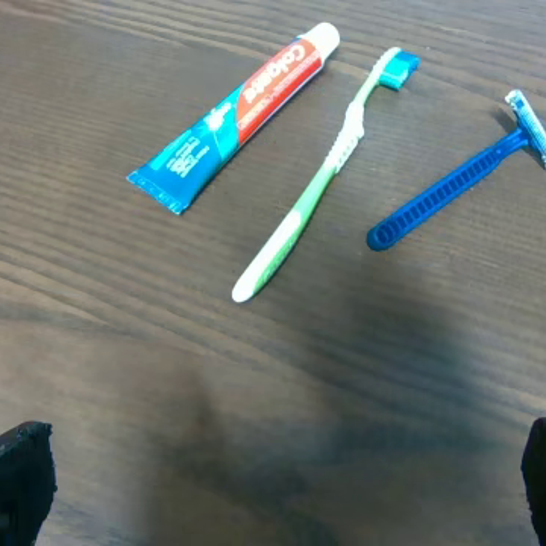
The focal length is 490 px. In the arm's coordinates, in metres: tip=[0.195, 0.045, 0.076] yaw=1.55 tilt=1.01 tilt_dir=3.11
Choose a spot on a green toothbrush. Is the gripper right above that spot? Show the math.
Green toothbrush: pixel (395, 65)
Spot straight below the gripper: (270, 504)
Error right in the picture: about 0.065 m
Error up in the picture: about 0.220 m
Picture right, in the arm's axes = (cos(yaw), sin(yaw)) = (cos(1.55), sin(1.55)) = (0.021, 1.000)
Picture up, in the arm's axes = (-sin(yaw), cos(yaw)) = (-1.000, 0.021)
Move = error right * picture right + error up * picture up = 0.065 * (0.021, 1.000) + 0.220 * (-1.000, 0.021) = (-0.219, 0.070) m
New position = tip + move = (0.195, 0.045) + (-0.219, 0.070) = (-0.024, 0.115) m
Distance to move = sqrt((-0.219)^2 + 0.070^2) = 0.230 m
Lined up (within 0.02 m)? 0.230 >= 0.02, so no
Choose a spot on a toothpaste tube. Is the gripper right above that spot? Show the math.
Toothpaste tube: pixel (193, 158)
Spot straight below the gripper: (270, 504)
Error right in the picture: about -0.040 m
Error up in the picture: about 0.148 m
Picture right, in the arm's axes = (cos(yaw), sin(yaw)) = (cos(1.55), sin(1.55)) = (0.021, 1.000)
Picture up, in the arm's axes = (-sin(yaw), cos(yaw)) = (-1.000, 0.021)
Move = error right * picture right + error up * picture up = -0.040 * (0.021, 1.000) + 0.148 * (-1.000, 0.021) = (-0.149, -0.037) m
New position = tip + move = (0.195, 0.045) + (-0.149, -0.037) = (0.046, 0.008) m
Distance to move = sqrt((-0.149)^2 + (-0.037)^2) = 0.154 m
Lined up (within 0.02 m)? 0.154 >= 0.02, so no
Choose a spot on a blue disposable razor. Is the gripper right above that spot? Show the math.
Blue disposable razor: pixel (399, 225)
Spot straight below the gripper: (270, 504)
Error right in the picture: about 0.057 m
Error up in the picture: about 0.116 m
Picture right, in the arm's axes = (cos(yaw), sin(yaw)) = (cos(1.55), sin(1.55)) = (0.021, 1.000)
Picture up, in the arm's axes = (-sin(yaw), cos(yaw)) = (-1.000, 0.021)
Move = error right * picture right + error up * picture up = 0.057 * (0.021, 1.000) + 0.116 * (-1.000, 0.021) = (-0.115, 0.059) m
New position = tip + move = (0.195, 0.045) + (-0.115, 0.059) = (0.080, 0.104) m
Distance to move = sqrt((-0.115)^2 + 0.059^2) = 0.129 m
Lined up (within 0.02 m)? 0.129 >= 0.02, so no
